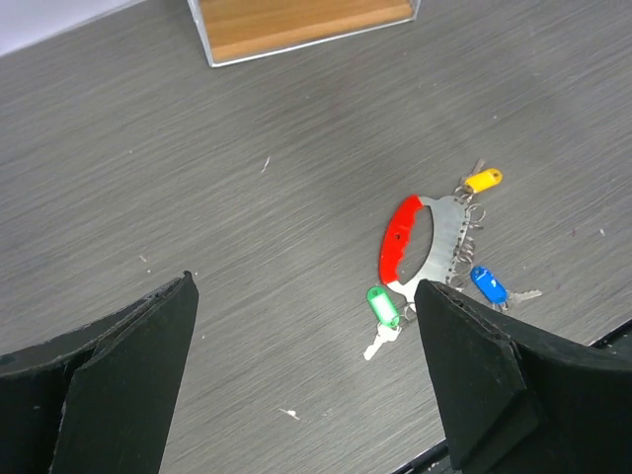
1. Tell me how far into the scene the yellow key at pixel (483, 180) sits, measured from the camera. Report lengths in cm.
About 47.7 cm.
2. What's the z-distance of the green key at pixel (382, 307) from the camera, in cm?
About 43.4 cm.
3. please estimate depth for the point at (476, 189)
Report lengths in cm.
About 47.3 cm.
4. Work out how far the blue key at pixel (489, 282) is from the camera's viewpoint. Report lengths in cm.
About 44.4 cm.
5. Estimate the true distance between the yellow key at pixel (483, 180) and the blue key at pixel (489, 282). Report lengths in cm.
About 12.8 cm.
